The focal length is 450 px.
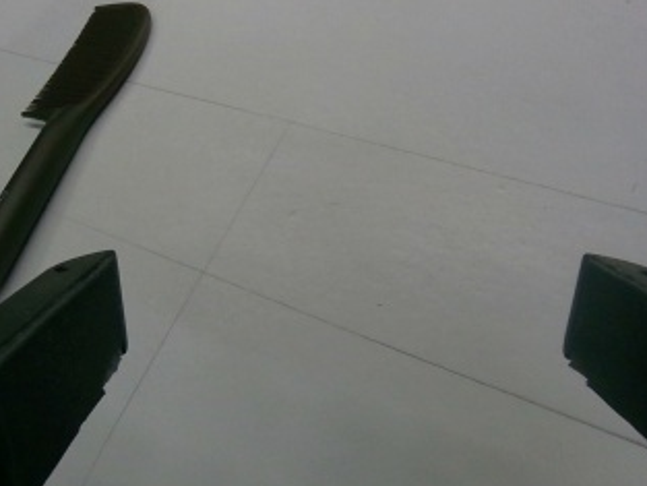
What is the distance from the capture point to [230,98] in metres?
0.25

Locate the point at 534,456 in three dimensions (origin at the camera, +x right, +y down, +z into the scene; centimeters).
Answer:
(7.2, 7.3, 15.7)

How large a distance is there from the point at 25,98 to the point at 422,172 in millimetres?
244

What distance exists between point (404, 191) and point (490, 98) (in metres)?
0.07

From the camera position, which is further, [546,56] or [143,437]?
[546,56]

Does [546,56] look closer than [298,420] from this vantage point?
No

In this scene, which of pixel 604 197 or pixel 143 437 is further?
pixel 604 197

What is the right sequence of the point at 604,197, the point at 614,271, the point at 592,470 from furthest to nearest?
1. the point at 604,197
2. the point at 592,470
3. the point at 614,271

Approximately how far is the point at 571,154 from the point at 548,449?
13.0 centimetres

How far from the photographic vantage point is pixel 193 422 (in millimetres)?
171

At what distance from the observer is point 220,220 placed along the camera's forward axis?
213 mm

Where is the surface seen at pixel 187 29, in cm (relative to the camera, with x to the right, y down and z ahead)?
(-8.7, -13.6, 28.2)

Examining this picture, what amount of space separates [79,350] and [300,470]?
11.4cm

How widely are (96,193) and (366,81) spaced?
15.6cm

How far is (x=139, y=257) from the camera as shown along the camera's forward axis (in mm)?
208

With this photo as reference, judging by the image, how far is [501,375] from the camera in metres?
0.17

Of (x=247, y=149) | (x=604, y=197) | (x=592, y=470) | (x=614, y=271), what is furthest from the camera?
(x=247, y=149)

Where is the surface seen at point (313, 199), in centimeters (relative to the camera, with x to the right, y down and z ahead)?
(-0.5, -2.1, 21.3)

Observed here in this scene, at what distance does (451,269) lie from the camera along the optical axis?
19.1 cm

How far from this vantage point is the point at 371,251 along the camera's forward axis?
0.20 metres

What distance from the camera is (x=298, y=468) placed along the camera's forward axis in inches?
6.35

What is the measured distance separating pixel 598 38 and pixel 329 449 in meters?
0.25

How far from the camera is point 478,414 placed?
165mm
